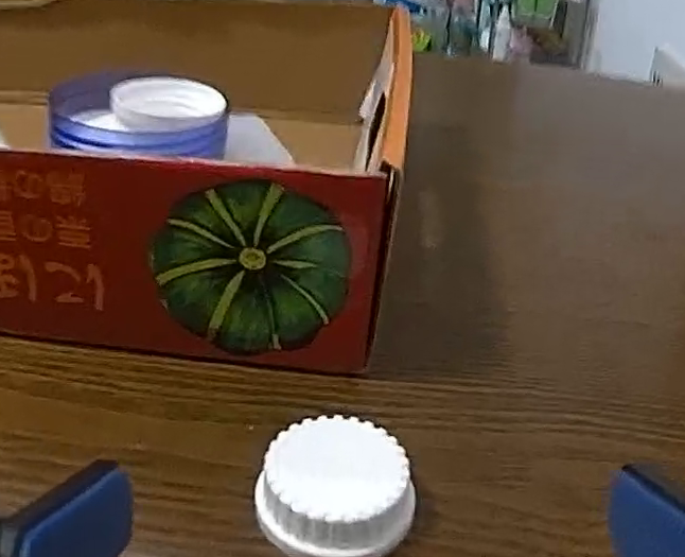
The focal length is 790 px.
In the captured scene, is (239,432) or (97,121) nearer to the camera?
(239,432)

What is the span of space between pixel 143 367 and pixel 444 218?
162 mm

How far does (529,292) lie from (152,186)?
6.15 inches

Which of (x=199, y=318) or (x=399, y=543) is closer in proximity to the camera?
(x=399, y=543)

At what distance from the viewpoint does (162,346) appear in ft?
0.81

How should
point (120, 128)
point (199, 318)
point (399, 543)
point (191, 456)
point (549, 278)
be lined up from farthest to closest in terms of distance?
point (549, 278), point (120, 128), point (199, 318), point (191, 456), point (399, 543)

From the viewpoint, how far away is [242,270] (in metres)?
0.23

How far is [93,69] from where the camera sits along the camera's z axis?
43.2 centimetres

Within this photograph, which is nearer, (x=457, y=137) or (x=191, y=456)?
(x=191, y=456)

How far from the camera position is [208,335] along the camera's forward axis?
24.4cm

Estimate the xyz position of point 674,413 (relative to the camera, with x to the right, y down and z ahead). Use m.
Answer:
(0.110, 0.045, 0.243)

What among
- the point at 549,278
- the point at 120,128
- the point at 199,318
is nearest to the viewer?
the point at 199,318

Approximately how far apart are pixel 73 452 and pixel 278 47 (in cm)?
27.4

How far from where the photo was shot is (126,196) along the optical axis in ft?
0.72

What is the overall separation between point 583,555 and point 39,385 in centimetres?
16.9

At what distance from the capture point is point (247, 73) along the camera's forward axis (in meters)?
0.43

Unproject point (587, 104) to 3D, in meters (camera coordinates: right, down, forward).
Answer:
(0.168, -0.120, 0.518)

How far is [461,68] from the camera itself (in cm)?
55.7

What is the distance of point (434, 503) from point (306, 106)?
0.28 meters

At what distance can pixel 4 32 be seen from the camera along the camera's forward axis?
0.42 metres

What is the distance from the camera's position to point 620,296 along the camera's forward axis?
0.996 ft

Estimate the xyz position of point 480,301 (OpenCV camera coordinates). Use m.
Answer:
(0.052, 0.009, 0.294)

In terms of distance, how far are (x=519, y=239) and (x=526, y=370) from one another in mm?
95
